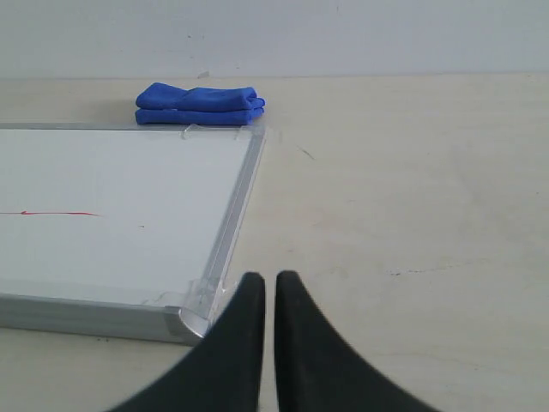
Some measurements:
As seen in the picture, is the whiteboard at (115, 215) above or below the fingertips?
above
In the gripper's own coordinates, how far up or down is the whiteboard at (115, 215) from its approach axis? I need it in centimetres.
9.9 down
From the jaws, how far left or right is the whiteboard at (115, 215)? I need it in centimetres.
15.3 to the left
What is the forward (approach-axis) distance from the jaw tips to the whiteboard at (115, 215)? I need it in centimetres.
28.5
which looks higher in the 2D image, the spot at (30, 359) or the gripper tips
the gripper tips
